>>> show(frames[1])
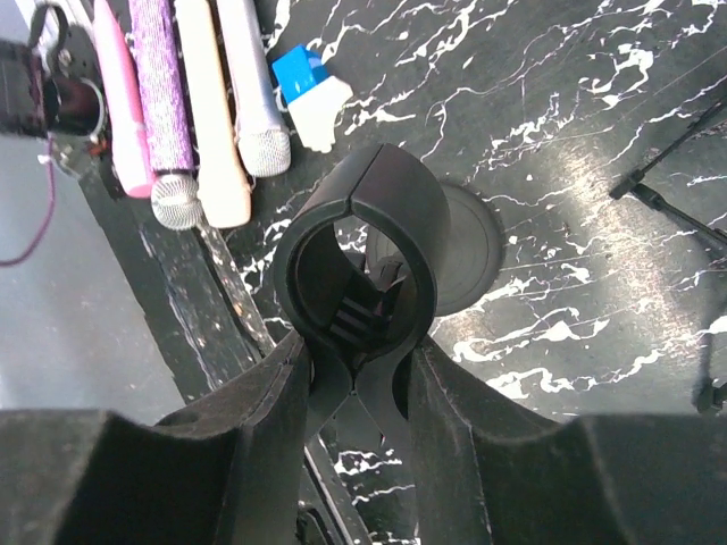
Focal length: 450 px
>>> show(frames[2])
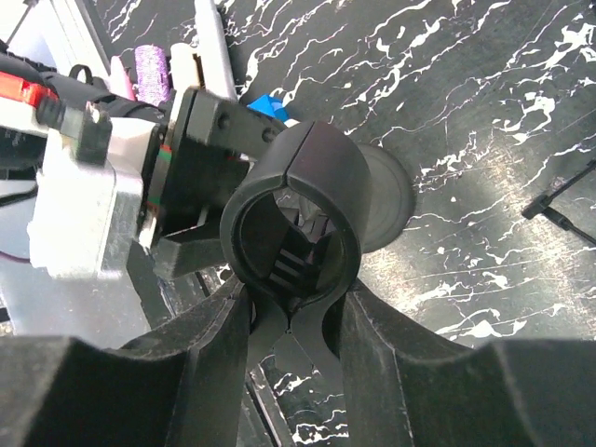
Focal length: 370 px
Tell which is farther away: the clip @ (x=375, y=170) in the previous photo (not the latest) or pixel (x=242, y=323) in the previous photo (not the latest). pixel (x=242, y=323) in the previous photo (not the latest)
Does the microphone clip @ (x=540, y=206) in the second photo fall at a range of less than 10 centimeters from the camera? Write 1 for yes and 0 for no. 0
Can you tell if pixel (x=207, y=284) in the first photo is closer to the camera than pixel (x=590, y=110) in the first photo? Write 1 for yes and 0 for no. 0
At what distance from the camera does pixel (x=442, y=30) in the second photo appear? approx. 32.9 centimeters
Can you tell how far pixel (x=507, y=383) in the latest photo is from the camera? approx. 3.3 centimeters
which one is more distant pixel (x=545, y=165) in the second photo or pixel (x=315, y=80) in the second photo pixel (x=315, y=80) in the second photo
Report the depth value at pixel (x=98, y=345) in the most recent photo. approx. 59.8 centimeters
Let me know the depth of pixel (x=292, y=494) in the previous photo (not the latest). approx. 10.5 centimeters
